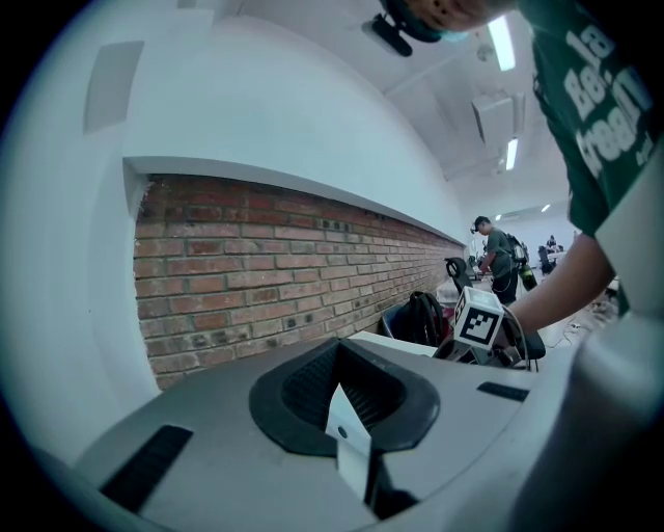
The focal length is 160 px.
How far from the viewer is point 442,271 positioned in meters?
1.914

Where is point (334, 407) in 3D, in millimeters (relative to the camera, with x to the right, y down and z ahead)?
(-1, 350, 304)

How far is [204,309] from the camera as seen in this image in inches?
15.55

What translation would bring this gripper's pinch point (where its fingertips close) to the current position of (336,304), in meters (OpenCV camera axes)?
(0.000, 0.135, 0.610)

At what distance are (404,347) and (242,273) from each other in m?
0.678

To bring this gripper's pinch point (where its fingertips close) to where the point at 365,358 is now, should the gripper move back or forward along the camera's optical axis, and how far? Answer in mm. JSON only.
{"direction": "back", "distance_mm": 31}

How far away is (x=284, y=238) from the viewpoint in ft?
1.961

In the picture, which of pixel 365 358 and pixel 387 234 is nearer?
pixel 365 358

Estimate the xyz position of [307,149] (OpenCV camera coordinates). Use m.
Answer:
(-0.108, -0.456, 0.530)

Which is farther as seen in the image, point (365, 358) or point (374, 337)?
point (374, 337)

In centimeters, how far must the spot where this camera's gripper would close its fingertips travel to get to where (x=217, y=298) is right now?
49.8

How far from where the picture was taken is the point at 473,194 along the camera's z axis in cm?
287.8

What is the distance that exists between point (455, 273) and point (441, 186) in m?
1.821

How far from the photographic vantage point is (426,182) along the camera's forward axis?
1483 millimetres

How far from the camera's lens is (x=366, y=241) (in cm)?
91.2

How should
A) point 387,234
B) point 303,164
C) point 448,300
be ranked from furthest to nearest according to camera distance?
1. point 448,300
2. point 387,234
3. point 303,164

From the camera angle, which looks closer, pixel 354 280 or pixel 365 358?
pixel 365 358

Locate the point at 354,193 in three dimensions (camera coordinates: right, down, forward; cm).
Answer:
(8.8, -32.2, 67.0)

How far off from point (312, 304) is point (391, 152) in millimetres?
1218

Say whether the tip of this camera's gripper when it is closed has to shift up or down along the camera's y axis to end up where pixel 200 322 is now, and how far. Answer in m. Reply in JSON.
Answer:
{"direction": "down", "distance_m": 0.126}

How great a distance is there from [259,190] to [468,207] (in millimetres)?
4652

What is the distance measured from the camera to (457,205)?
2.926 metres

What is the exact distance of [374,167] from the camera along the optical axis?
811mm

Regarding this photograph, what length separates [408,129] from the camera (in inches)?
59.50

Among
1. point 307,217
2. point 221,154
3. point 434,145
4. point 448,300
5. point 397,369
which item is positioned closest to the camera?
point 397,369

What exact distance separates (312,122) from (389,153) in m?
0.686

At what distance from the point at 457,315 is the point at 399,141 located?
1.621 m
